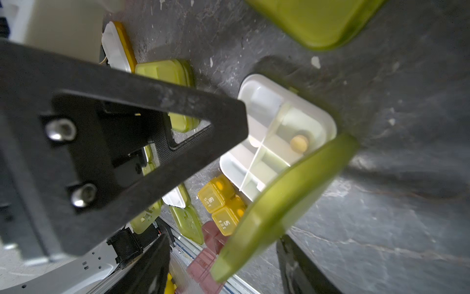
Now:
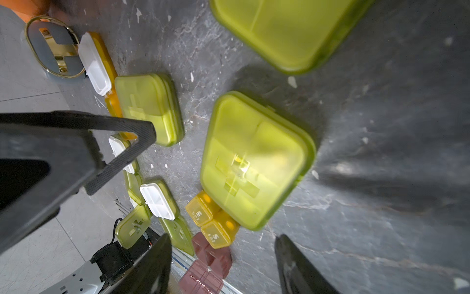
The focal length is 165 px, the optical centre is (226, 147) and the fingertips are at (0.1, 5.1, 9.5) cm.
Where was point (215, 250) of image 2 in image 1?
[225, 238]
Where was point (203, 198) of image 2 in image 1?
[216, 185]
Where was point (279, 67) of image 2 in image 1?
[305, 43]
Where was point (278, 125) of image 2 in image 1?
[299, 107]
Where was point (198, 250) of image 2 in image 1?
[207, 238]
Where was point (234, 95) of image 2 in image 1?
[255, 77]
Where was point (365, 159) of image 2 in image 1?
[391, 142]
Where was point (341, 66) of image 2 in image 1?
[370, 43]
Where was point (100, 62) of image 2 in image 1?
[122, 50]
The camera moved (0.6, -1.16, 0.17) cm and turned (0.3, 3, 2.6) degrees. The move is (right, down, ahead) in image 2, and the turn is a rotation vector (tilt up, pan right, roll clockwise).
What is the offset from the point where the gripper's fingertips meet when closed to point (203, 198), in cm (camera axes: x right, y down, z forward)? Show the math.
Match in image 1: (216, 185)
Lens distortion: small
With the camera's turn undone = (216, 185) rotated by (-0.3, -3, -2.6) degrees = (209, 187)
Parallax in y = 187 - 198 = -11 px
Pixels from centre = 187 - 147 = 40 px
Depth = (focal length * move down - pixels from centre * move ahead) / parallax = (165 * (-1.16) - 40 * 0.17) / (-11) = (-191.4 - 6.8) / (-11) = -198.2 / (-11) = 18.0 cm
Right of the camera: about -2.5 cm
Down from the camera: about 5.2 cm
From the fingertips = (right, down, depth) - fingertips = (-2.5, 5.2, 18.0) - (0.1, 5.1, 9.5) = (-2.6, 0.1, 8.5) cm
Would closing now pinch that exact spot? no
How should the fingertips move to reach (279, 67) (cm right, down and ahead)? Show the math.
Match in image 1: (305, 43)
Lens distortion: small
With the camera's turn undone = (305, 43) rotated by (-0.3, -3, -2.6) degrees = (290, 43)
Parallax in y = 43 - 67 = -24 px
Pixels from centre = 43 - 147 = -104 px
Depth = (focal length * move down - pixels from centre * move ahead) / parallax = (165 * (-1.16) - (-104) * 0.17) / (-24) = (-191.4 - (-17.68)) / (-24) = -173.72 / (-24) = 7.2 cm
Right of the camera: about 2.3 cm
Down from the camera: about -3.3 cm
From the fingertips = (right, down, depth) - fingertips = (2.3, -3.3, 7.2) - (0.1, 5.1, 9.5) = (2.2, -8.4, -2.3) cm
Would closing now pinch that exact spot? no
